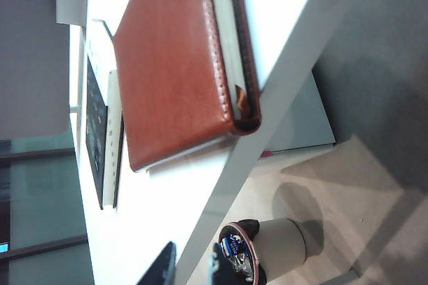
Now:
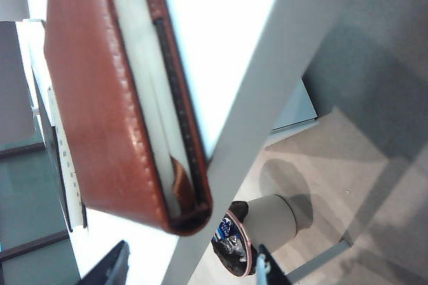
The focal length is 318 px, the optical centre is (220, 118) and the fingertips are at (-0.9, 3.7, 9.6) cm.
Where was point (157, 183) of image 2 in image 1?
[227, 94]
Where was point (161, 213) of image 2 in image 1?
[227, 114]
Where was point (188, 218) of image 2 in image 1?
[246, 122]
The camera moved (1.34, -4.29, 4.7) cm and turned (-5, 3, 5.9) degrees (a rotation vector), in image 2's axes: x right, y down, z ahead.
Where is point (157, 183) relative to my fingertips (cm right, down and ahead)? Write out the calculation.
Same point in image 1: (227, 94)
Lens distortion: small
With the camera's turn undone = (227, 94) rotated by (5, -3, -5.9) degrees = (206, 66)
Disparity in y = 66 - 183 = -117 px
Pixels from centre = 66 - 118 = -52 px
Depth = (focal length * move down - pixels from centre * move ahead) / disparity = (318 * (-4.29) - (-52) * 4.7) / (-117) = (-1364.22 - (-244.4)) / (-117) = -1119.82 / (-117) = 9.6 cm
Right of the camera = (x - centre x) * depth / focal length = (157 - 220) * 9.6 / 318 = -1.9 cm
Down from the camera = (y - centre y) * depth / focal length = (183 - 118) * 9.6 / 318 = 2.0 cm
Offset = (right, down, depth) - fingertips = (-1.9, 2.0, 9.6) - (-0.9, 3.7, 9.6) = (-1.0, -1.7, 0.0) cm
Is that point where the fingertips would close? maybe
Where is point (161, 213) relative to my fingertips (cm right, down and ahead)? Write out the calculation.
Same point in image 1: (227, 114)
Lens distortion: small
With the camera's turn undone = (227, 114) rotated by (5, -3, -5.9) degrees = (208, 86)
Disparity in y = 86 - 213 = -127 px
Pixels from centre = 86 - 118 = -32 px
Depth = (focal length * move down - pixels from centre * move ahead) / disparity = (318 * (-4.29) - (-32) * 4.7) / (-127) = (-1364.22 - (-150.4)) / (-127) = -1213.82 / (-127) = 9.6 cm
Right of the camera = (x - centre x) * depth / focal length = (161 - 220) * 9.6 / 318 = -1.8 cm
Down from the camera = (y - centre y) * depth / focal length = (213 - 118) * 9.6 / 318 = 2.9 cm
Offset = (right, down, depth) - fingertips = (-1.8, 2.9, 9.6) - (-0.9, 3.7, 9.6) = (-0.9, -0.8, 0.0) cm
Is that point where the fingertips would close? yes
